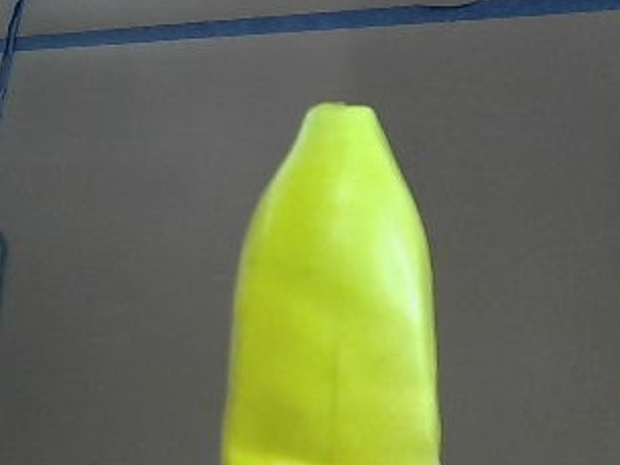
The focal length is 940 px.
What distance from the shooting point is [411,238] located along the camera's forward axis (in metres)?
0.13

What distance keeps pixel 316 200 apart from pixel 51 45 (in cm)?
49.0

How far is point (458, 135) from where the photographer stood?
439 millimetres

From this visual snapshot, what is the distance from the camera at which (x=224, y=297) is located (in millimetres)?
484

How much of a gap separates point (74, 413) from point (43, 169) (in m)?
0.15

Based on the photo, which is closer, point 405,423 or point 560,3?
point 405,423

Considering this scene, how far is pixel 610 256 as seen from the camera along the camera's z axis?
0.40 metres

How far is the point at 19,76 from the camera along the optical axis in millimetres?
588

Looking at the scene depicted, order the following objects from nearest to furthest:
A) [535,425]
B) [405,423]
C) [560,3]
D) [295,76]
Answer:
[405,423] → [535,425] → [560,3] → [295,76]

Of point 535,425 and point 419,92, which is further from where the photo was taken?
point 419,92

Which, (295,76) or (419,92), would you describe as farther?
(295,76)

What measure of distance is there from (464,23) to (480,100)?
1.58 inches

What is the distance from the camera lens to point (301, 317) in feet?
0.41

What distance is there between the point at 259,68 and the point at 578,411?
0.765ft

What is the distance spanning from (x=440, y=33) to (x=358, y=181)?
1.106 ft

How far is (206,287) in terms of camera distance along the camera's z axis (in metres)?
0.49

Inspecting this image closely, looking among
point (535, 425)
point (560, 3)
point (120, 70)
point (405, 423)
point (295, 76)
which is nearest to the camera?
point (405, 423)

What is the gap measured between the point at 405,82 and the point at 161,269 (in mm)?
164

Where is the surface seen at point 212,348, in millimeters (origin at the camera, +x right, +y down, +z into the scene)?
(-50, 59, 482)

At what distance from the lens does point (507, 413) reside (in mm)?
407

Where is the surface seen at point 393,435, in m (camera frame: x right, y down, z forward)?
(0.010, 0.025, 0.121)

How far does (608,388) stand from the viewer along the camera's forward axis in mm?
390

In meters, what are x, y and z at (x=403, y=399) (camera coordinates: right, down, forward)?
(0.012, 0.021, 0.122)
